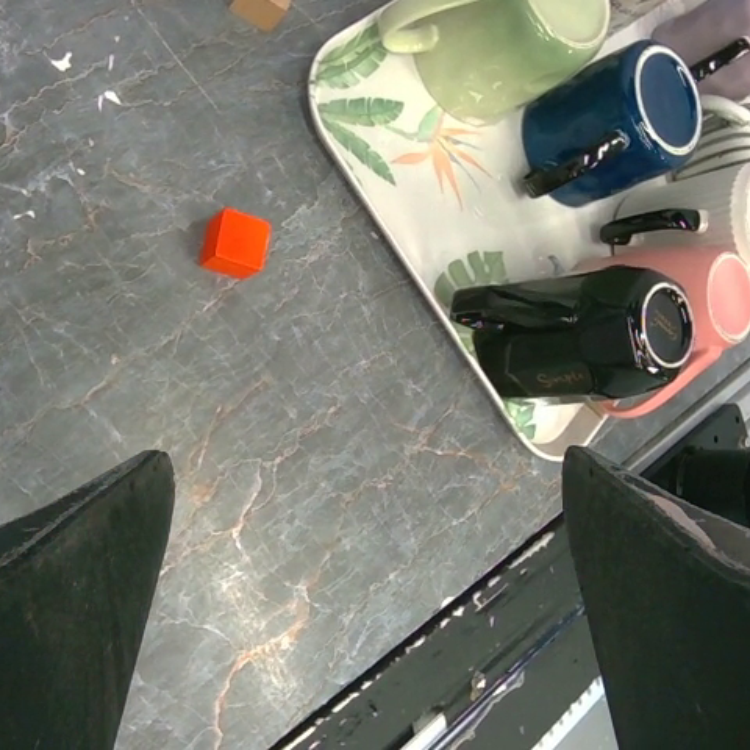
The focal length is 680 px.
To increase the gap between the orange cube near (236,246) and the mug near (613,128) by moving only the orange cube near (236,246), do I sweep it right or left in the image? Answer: left
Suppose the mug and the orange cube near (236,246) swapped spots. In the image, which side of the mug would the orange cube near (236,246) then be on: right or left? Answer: right
